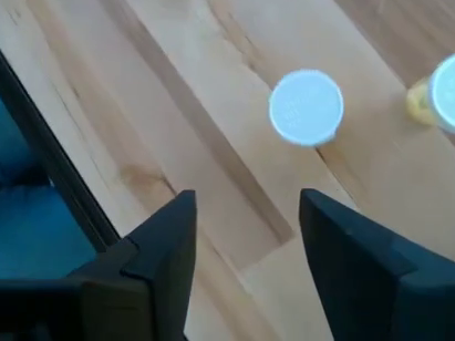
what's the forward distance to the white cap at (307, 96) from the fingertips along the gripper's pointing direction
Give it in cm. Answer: Roughly 2.9 cm.
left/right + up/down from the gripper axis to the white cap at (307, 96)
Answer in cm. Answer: It's 2.1 cm to the right and 2.6 cm up in the gripper's frame.
